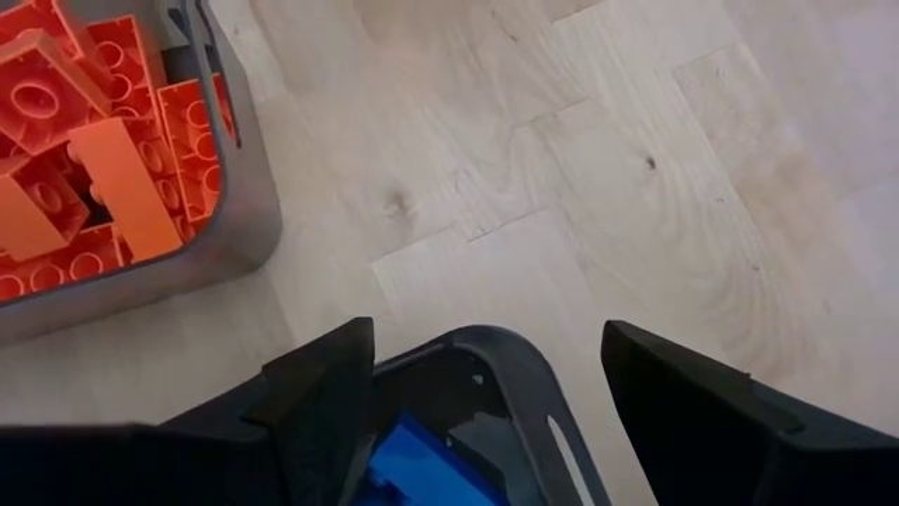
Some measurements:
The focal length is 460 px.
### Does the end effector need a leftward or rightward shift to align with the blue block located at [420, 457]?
left

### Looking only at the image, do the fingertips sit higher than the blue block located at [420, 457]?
yes

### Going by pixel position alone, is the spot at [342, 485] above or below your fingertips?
below

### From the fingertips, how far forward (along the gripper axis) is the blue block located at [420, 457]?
4.2 centimetres

